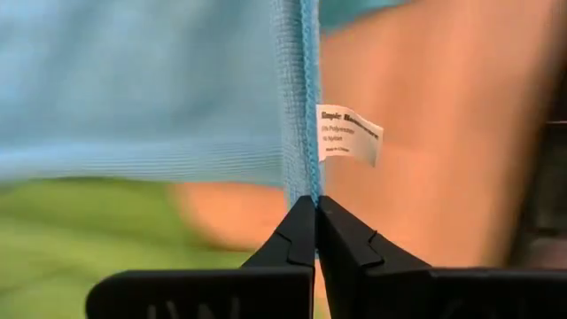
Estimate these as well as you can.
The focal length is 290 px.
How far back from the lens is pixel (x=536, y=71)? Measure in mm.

About 177 millimetres.

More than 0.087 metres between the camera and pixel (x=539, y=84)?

Yes.

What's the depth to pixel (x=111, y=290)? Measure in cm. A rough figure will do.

About 3 centimetres.

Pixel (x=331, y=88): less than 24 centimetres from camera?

Yes.

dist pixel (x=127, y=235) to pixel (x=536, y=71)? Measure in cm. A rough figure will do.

About 29 centimetres.

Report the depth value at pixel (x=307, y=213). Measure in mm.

About 89 millimetres.

